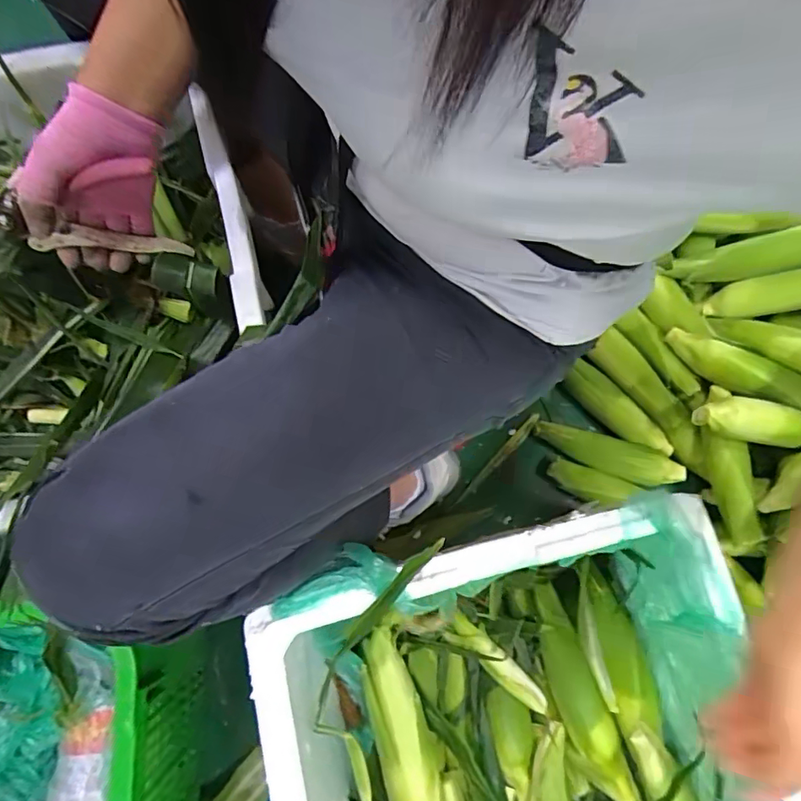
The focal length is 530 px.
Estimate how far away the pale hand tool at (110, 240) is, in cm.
49.4
